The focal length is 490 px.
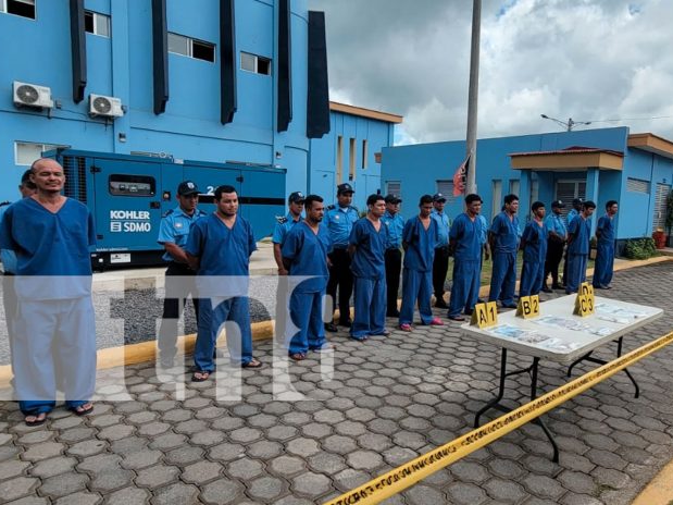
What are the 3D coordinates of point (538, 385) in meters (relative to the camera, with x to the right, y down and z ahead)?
(1.82, 1.20, 4.42)

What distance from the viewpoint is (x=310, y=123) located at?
1945 cm

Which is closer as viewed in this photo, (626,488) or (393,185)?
(626,488)

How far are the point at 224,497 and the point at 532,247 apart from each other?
656 cm

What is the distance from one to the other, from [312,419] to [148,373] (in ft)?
5.67

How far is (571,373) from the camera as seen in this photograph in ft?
15.5

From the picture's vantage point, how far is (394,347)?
5.37 meters

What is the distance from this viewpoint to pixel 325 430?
3.41m

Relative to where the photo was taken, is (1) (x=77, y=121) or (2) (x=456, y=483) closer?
(2) (x=456, y=483)

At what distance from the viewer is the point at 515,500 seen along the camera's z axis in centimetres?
270

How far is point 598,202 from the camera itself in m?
14.6

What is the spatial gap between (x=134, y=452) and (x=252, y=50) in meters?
16.5

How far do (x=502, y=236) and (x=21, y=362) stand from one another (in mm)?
6148

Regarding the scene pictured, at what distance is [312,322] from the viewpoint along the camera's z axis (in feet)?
16.9

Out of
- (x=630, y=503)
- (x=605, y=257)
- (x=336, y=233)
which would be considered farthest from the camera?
(x=605, y=257)

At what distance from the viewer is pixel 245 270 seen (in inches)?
171

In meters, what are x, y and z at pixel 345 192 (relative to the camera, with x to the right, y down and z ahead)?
(0.10, -0.72, 5.84)

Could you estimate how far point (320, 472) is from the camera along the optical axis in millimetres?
2882

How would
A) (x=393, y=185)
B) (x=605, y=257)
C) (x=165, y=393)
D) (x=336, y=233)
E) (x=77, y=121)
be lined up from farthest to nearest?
(x=393, y=185) > (x=77, y=121) > (x=605, y=257) > (x=336, y=233) > (x=165, y=393)

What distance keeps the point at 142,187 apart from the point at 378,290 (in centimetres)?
667

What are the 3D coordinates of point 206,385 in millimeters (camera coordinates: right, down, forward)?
(-1101, 1124, 4145)

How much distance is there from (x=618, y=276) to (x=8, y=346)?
11765 mm

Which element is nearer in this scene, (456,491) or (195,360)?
(456,491)
